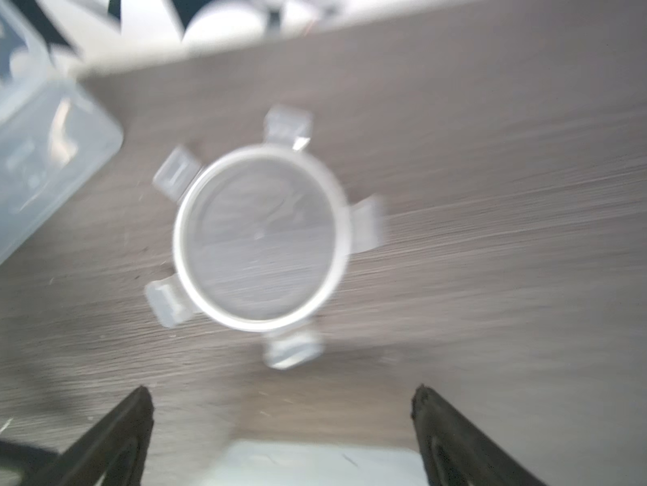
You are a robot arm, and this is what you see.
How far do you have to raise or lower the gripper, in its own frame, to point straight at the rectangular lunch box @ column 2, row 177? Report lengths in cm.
Up: 3.8 cm
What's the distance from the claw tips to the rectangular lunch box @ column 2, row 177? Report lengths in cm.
27.3 cm
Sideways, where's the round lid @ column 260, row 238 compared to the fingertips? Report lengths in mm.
Left: 34 mm
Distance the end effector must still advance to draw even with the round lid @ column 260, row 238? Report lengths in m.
0.155 m
